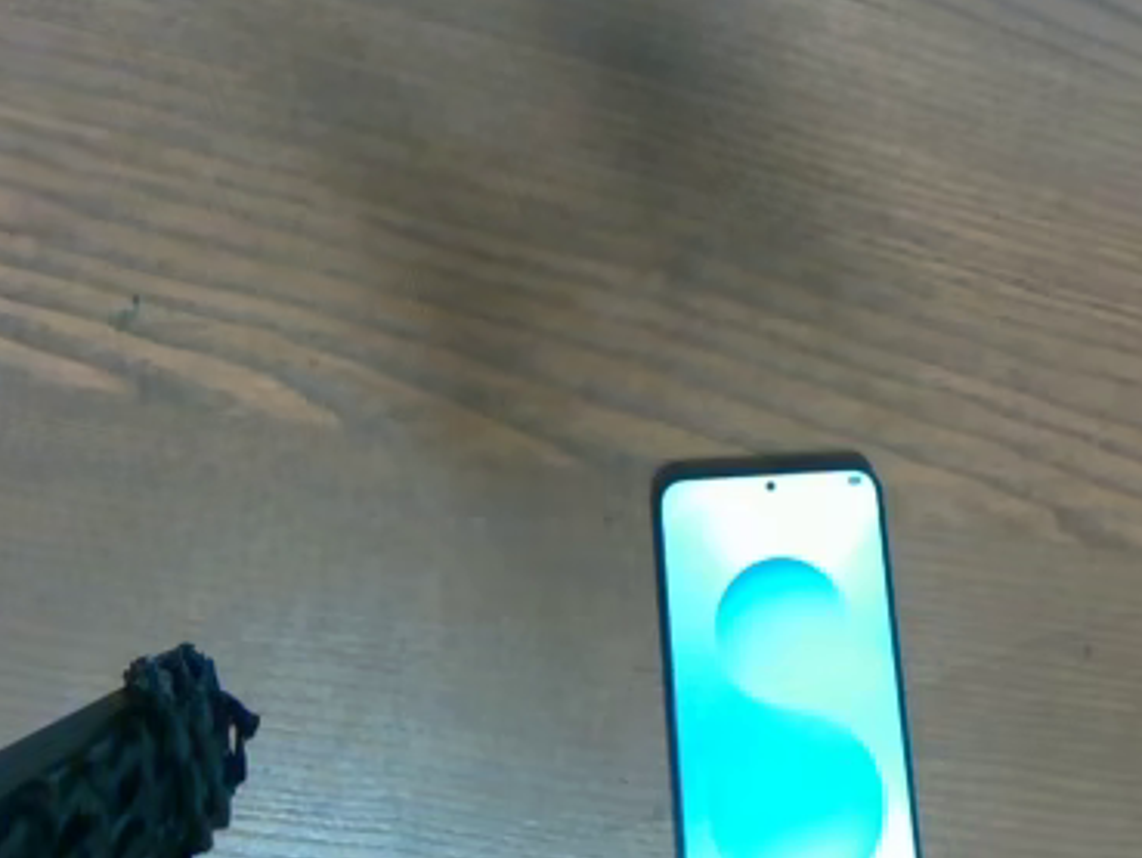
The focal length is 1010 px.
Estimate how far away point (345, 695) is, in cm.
28.9
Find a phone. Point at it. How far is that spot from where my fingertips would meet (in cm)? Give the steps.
Where the fingertips would meet: pixel (700, 738), depth ≈ 9.5 cm
Phone: pixel (781, 658), depth ≈ 31.2 cm
Forward = object depth - fingertip depth = 31.2 - 9.5 = 21.7 cm
Right of the fingertips ≈ 2.3 cm
Down from the fingertips ≈ 5.2 cm
Distance = √(forward² + right² + down²) = √(21.7² + 2.3² + 5.2²) = 22.4 cm
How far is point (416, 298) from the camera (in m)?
0.318
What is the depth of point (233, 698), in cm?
28.2
